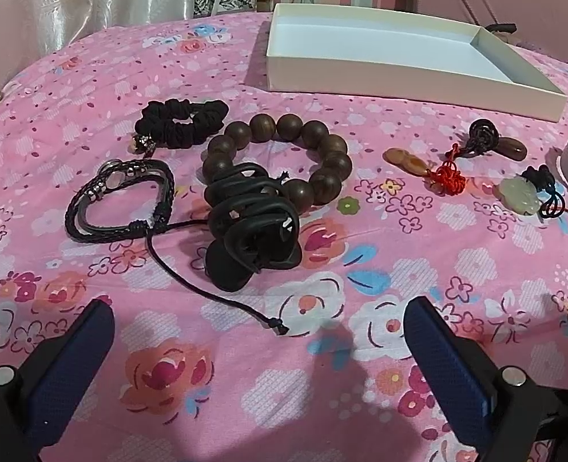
[request] Out of the point at <394, 146> and the point at <282, 334>, which is closer in? Answer in JSON.
[reply] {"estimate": "point at <282, 334>"}
[request] The point at <358, 201> and the point at <394, 146>: distance (inches)? No need to be exact. Answer in JSON.
[reply] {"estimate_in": 3}
[request] Quick check: how far is the point at <22, 134> from the point at <282, 334> (inches)? No need to be exact. Answer in JSON.
[reply] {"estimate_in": 10}
[request] Depth of the point at <62, 99> from the viewer (inches)? No need to be exact. Answer in JSON.
[reply] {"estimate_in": 11}
[request] I want the one farther from the camera, the point at <246, 346> or the point at <293, 166>. Answer in JSON.
[reply] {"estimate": "point at <293, 166>"}
